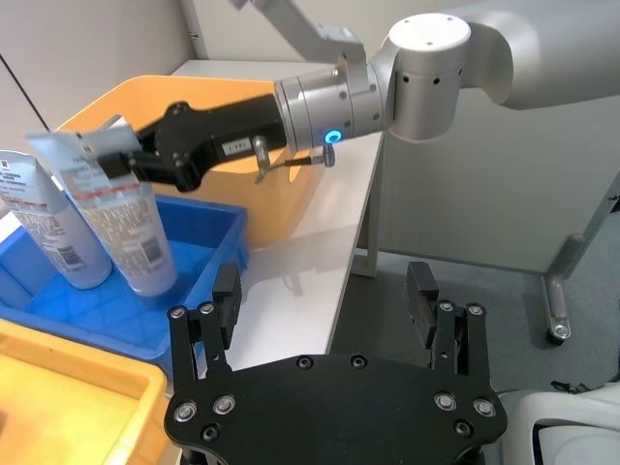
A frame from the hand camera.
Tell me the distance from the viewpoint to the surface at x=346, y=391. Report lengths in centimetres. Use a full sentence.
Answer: The range from the camera to the surface at x=346, y=391 is 11.6 centimetres.
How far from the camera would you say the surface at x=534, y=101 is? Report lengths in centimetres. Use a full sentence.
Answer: The depth of the surface at x=534, y=101 is 29.8 centimetres.
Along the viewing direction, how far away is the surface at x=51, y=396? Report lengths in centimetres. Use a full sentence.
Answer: Along the camera's viewing axis, the surface at x=51, y=396 is 33.4 centimetres out.
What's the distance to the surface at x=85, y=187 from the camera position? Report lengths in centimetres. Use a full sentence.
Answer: Seen from the camera, the surface at x=85, y=187 lies at a depth of 28.0 centimetres.
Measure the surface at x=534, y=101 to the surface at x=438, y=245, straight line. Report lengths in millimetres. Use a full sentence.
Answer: The distance separating the surface at x=534, y=101 and the surface at x=438, y=245 is roughly 879 millimetres.
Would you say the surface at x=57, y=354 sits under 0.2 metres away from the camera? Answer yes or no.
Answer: no
